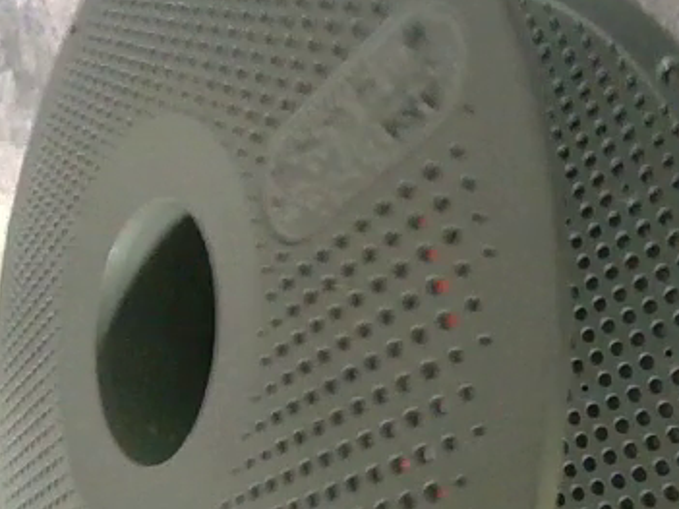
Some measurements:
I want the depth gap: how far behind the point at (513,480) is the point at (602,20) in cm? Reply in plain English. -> The offset in depth of the point at (602,20) relative to the point at (513,480) is 7.4 centimetres.
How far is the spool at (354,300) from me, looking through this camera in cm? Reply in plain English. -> The estimated depth of the spool at (354,300) from the camera is 10.5 centimetres.
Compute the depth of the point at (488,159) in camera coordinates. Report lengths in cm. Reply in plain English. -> Looking through the camera, the point at (488,159) is about 8.8 centimetres away.
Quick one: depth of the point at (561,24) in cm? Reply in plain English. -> The distance from the camera to the point at (561,24) is 16.1 centimetres.
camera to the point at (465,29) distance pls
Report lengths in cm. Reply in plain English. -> The estimated depth of the point at (465,29) from the camera is 9.4 centimetres.
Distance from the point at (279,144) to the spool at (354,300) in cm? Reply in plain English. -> The spool at (354,300) and the point at (279,144) sit about 3.3 centimetres from each other.
